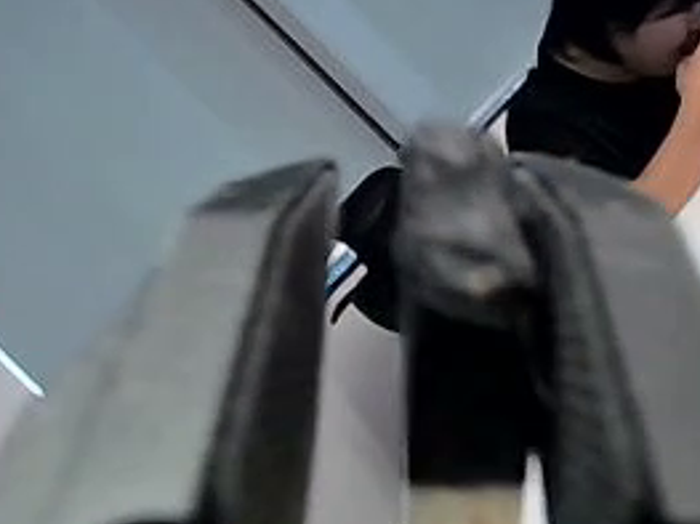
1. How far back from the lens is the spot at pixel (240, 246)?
about 8 centimetres
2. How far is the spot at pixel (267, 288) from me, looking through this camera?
about 7 centimetres
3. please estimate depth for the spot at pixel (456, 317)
about 7 centimetres
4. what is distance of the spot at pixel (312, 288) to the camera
about 8 centimetres
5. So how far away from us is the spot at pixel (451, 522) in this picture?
about 8 centimetres
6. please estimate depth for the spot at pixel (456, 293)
about 7 centimetres
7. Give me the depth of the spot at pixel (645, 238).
about 8 centimetres
